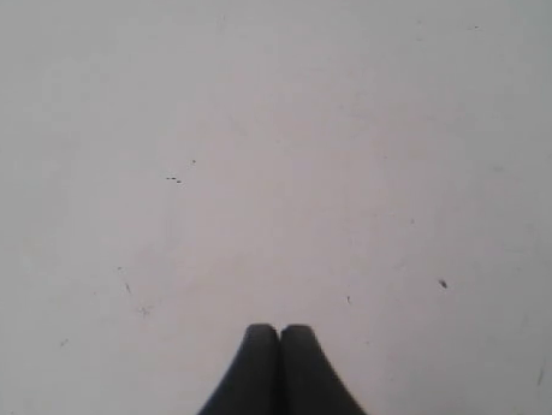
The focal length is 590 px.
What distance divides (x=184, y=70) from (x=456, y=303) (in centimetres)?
21.1

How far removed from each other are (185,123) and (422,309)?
0.535 ft

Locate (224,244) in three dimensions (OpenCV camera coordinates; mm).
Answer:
(-24, 17, 270)

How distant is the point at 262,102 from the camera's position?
328 mm

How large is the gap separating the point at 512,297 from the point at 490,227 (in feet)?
0.11

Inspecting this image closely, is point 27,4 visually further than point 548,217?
Yes

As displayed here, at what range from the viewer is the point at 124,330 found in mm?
251

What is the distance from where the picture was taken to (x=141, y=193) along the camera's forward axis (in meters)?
0.29

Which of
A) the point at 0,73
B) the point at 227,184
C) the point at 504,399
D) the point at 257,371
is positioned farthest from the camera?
the point at 0,73

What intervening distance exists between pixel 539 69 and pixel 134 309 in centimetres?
24.1

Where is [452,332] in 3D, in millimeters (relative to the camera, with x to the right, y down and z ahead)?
(69, 49, 233)

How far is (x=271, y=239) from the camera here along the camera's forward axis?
26.9 cm

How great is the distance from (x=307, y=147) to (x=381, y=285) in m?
0.09

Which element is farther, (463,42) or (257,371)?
(463,42)

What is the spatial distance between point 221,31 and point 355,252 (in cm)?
19.0

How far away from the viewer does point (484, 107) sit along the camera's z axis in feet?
1.00

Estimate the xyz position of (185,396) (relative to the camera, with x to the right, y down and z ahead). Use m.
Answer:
(-0.035, 0.074, 0.232)

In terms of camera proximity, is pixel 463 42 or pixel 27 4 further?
pixel 27 4

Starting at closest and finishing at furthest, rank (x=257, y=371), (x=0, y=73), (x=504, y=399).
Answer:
(x=257, y=371)
(x=504, y=399)
(x=0, y=73)

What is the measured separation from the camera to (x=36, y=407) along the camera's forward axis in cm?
23.6

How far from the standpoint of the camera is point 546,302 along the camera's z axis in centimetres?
23.7

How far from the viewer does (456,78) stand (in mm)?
321

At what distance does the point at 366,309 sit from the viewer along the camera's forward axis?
0.24m
